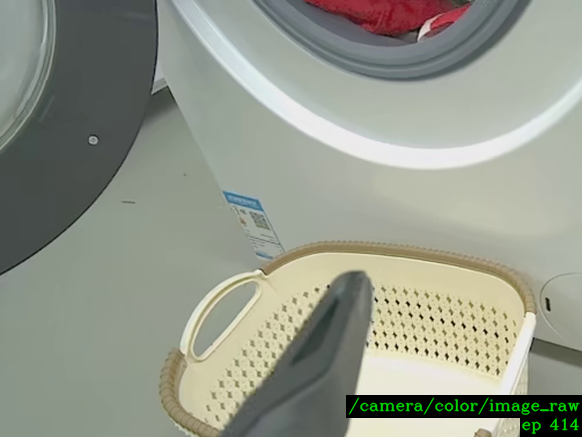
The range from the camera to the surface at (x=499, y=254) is 524 mm.
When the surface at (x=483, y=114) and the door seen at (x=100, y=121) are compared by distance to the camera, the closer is the surface at (x=483, y=114).
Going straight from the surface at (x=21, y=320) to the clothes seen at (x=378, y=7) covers 716 mm.
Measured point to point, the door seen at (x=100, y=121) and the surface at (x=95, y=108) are 11 mm apart.
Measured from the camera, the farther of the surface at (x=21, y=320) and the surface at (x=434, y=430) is the surface at (x=21, y=320).
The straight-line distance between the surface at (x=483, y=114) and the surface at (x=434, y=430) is 318 mm.
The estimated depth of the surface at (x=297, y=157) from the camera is 630 mm.
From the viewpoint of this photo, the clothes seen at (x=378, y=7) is 551 mm away.
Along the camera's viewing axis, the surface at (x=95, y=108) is 560 mm out.
